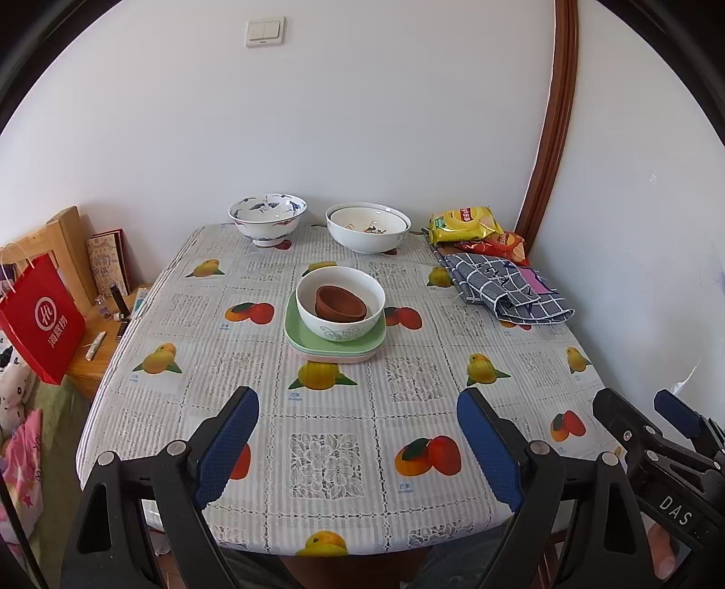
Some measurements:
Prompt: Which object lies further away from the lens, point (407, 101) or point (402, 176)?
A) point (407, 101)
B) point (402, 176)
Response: B

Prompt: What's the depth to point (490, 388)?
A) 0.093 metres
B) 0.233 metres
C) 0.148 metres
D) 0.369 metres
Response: D

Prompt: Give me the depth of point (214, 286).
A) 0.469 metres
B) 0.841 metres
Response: A

